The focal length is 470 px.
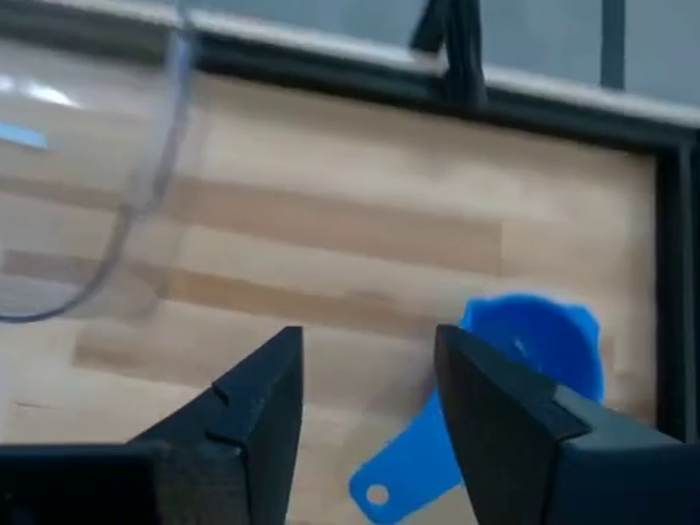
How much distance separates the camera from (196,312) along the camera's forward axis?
10.28 inches

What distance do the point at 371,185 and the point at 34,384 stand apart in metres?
0.22

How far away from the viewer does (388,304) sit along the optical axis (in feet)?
0.91

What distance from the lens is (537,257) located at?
11.63 inches

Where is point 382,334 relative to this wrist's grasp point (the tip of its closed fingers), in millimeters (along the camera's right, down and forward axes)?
(13, 22, 163)

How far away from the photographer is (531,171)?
12.08 inches

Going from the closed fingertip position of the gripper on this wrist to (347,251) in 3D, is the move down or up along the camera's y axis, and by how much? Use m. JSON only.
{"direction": "up", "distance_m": 0.025}

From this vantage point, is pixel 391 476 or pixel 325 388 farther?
pixel 325 388

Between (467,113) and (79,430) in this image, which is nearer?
(79,430)

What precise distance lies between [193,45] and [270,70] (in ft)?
0.16

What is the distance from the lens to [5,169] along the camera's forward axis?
0.26m

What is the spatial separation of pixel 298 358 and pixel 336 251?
0.629 ft

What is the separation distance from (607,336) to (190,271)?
0.25 metres

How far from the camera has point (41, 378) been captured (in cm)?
24.3

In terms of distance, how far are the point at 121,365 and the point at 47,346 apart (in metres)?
0.04

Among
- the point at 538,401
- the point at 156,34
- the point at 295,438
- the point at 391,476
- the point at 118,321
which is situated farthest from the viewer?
the point at 156,34

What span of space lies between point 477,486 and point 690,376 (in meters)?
0.25

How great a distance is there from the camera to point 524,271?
11.52 inches

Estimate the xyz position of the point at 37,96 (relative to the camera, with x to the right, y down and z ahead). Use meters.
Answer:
(-0.188, -0.099, 0.273)

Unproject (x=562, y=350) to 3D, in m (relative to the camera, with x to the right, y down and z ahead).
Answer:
(0.105, 0.044, 0.240)

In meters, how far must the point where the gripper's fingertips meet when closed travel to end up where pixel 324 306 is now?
0.16

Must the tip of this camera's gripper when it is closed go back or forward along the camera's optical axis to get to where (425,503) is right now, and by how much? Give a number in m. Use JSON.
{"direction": "forward", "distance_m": 0.111}

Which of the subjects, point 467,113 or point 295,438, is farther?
point 467,113

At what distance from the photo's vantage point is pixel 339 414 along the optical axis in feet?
0.85

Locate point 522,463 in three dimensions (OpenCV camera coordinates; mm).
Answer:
(25, 29, 70)

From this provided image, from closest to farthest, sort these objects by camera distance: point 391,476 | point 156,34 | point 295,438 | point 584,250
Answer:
point 295,438 → point 391,476 → point 156,34 → point 584,250

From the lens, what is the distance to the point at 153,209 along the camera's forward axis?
0.885ft
